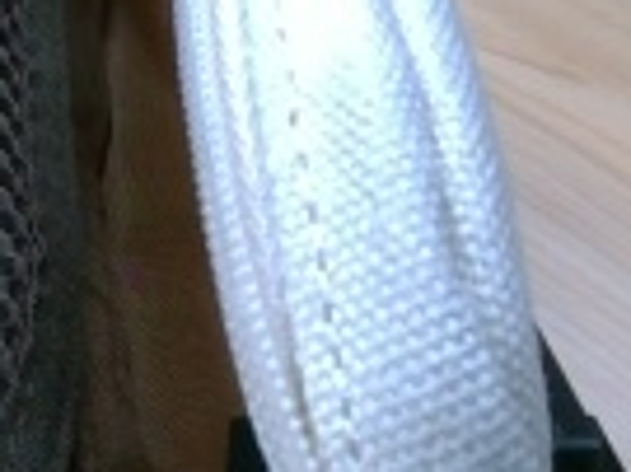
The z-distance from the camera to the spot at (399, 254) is 3 inches.
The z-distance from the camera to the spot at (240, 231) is 3 inches.
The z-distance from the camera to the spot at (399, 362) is 3 inches.
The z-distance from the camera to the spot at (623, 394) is 9 inches.
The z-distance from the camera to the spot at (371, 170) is 3 inches.
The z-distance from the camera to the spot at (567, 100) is 12 inches.
